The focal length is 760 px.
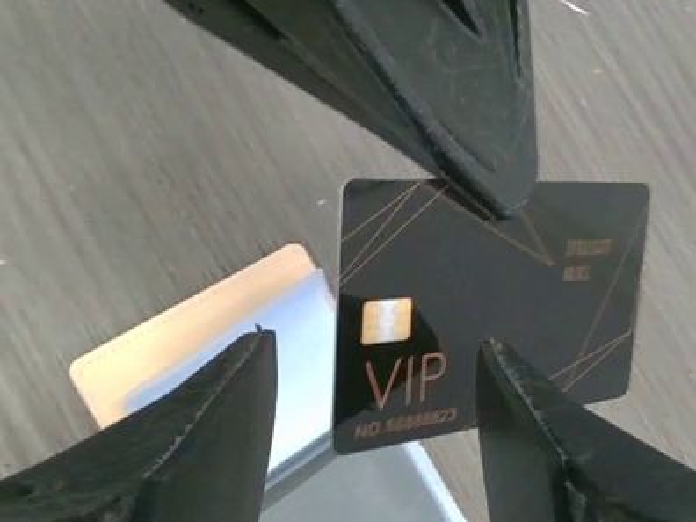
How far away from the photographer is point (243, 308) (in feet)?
1.008

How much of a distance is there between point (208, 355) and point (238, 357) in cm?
17.0

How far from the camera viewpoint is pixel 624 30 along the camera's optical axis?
43.7cm

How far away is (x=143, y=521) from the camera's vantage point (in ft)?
0.239

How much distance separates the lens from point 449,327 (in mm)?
153

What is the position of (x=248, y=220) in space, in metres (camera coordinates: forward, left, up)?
(0.322, 0.041, 0.017)

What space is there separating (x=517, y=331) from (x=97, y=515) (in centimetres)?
11.3

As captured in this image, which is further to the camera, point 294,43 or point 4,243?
point 4,243

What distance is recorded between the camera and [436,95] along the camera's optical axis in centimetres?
13.3

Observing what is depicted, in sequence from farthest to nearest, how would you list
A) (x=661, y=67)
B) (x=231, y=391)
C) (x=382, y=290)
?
(x=661, y=67) > (x=382, y=290) > (x=231, y=391)

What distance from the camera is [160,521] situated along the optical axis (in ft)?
0.255

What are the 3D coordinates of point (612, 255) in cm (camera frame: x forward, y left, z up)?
(17.3, -6.1, 0.1)

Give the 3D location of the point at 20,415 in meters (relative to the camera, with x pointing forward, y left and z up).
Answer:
(0.272, 0.115, -0.055)

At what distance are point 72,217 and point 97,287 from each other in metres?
0.029

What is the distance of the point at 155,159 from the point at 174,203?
0.020 meters

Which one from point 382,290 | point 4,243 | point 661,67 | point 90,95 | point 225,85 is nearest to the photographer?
point 382,290

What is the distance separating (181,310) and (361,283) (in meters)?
0.171

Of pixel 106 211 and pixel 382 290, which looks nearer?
pixel 382 290

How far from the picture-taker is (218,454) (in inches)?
4.10

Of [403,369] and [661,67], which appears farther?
[661,67]

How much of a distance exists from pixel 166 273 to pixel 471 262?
17.9 cm

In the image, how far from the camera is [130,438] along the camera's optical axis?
0.095 metres

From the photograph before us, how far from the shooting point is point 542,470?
8.6 centimetres
